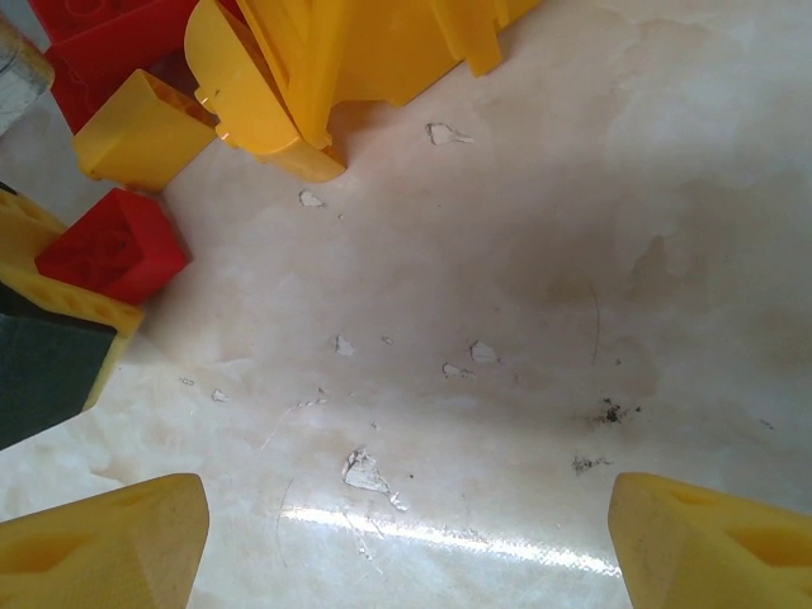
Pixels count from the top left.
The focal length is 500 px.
The correct sideways move for the gripper to avoid the yellow brick @ (140, 127) is to the right.
the location of the yellow brick @ (140, 127) relative to the held red brick @ (114, 248), in camera left/right, up/down, forward/back: 1.4 centimetres to the right, 4.0 centimetres up and 0.9 centimetres back
